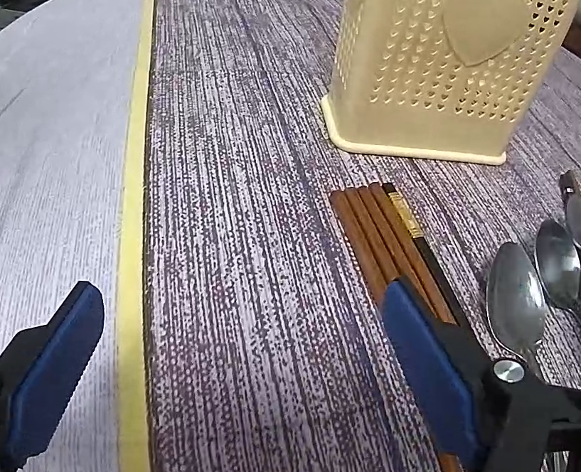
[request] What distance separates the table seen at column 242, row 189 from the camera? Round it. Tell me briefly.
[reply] Its depth is about 22 cm.
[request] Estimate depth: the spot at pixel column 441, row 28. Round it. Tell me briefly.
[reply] It's about 20 cm away.
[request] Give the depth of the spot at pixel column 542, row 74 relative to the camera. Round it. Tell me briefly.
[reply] Looks like 22 cm.
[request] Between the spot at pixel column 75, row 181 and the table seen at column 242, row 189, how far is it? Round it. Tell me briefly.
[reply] 9 cm or so.
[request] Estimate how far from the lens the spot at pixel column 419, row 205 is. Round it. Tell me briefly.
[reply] It's roughly 23 cm from the lens.
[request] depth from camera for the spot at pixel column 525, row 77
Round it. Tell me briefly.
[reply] About 23 cm from the camera.
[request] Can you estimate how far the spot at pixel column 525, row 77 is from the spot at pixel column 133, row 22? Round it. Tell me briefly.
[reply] I get 32 cm.
